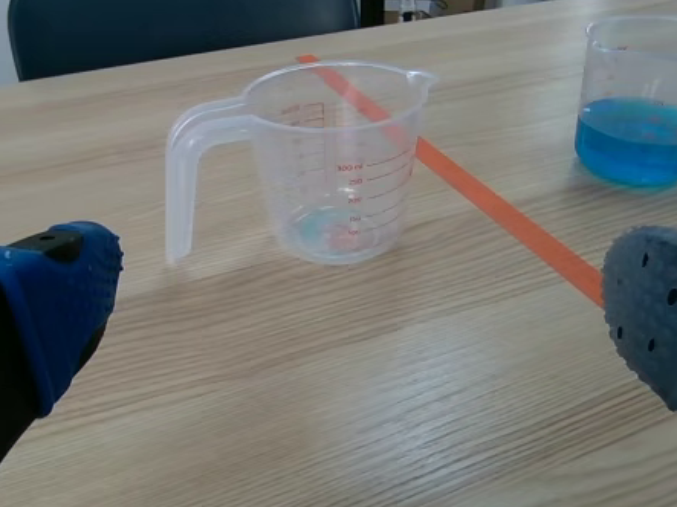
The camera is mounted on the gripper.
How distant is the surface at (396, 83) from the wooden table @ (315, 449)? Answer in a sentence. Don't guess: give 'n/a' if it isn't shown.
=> Measured in 3D, the distance from the wooden table @ (315, 449) to the surface at (396, 83) is 7.6 inches.
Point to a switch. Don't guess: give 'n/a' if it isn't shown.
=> n/a
